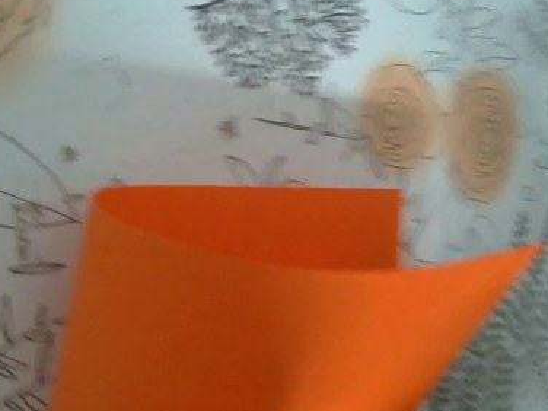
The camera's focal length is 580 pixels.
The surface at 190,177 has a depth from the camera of 10.9 centimeters.
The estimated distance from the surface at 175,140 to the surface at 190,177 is 0.7 centimeters.
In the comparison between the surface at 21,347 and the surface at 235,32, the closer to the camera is the surface at 21,347.
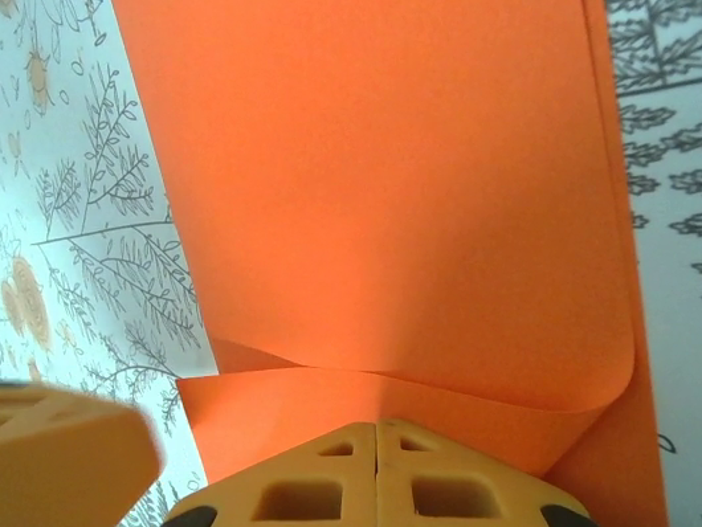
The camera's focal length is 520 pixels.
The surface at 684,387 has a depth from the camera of 5.6 centimeters.
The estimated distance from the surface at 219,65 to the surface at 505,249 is 6.7 centimeters.
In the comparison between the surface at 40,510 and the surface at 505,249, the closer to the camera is the surface at 505,249.
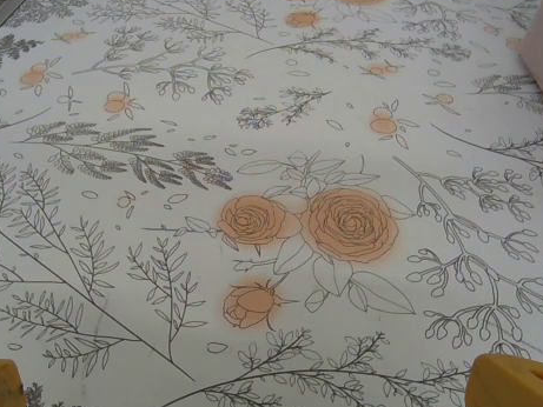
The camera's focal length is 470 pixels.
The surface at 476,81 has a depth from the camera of 26.3 centimeters.
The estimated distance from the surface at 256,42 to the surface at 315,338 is 18.6 centimeters.
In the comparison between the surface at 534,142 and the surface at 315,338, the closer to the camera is the surface at 315,338.
